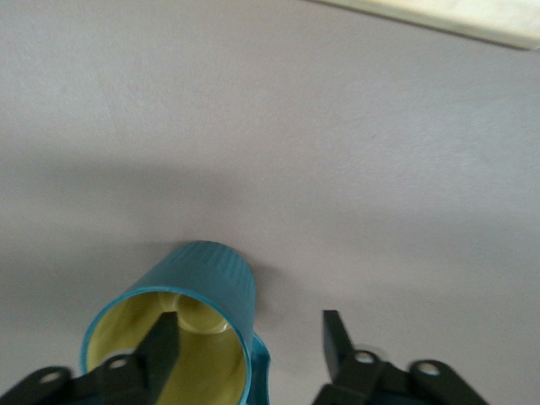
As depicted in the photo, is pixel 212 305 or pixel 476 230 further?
pixel 476 230

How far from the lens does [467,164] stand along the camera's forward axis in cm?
23.5

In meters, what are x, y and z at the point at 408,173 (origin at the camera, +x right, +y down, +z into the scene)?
(0.099, -0.022, 0.236)

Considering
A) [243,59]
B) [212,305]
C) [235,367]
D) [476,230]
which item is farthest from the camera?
[476,230]

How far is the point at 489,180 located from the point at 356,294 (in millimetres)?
128

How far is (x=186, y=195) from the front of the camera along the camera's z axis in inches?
9.16

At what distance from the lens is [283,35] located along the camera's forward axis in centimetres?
21.8

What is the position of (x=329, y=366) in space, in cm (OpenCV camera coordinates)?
(2.4, 6.8, 13.6)

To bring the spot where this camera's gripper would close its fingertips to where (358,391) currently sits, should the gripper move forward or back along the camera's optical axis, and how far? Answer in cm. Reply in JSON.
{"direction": "back", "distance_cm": 7.5}

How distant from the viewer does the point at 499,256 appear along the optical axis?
9.59 inches

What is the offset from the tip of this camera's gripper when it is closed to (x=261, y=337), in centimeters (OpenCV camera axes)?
(0.3, 4.3, 8.7)

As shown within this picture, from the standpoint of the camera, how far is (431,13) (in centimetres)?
21.4

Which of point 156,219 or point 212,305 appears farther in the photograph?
point 156,219

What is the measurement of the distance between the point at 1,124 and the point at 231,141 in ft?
0.53

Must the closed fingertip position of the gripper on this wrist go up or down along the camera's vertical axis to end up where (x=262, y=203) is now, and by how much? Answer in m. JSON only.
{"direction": "up", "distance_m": 0.060}

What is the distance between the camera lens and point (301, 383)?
0.26 meters

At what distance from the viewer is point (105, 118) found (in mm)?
225

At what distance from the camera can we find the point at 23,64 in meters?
0.22

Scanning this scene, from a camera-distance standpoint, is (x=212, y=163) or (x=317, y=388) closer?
(x=212, y=163)

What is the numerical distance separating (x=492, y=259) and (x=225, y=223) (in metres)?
0.20

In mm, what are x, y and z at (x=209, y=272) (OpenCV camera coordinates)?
(-34, 38, 177)

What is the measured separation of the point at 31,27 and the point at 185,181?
14.4 cm

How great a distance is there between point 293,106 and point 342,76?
0.129 feet

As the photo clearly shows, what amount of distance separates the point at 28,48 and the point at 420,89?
271mm

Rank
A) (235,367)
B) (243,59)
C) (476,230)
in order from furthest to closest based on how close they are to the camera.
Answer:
(476,230), (243,59), (235,367)

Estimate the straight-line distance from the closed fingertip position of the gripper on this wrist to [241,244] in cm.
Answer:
8.0

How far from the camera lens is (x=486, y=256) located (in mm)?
244
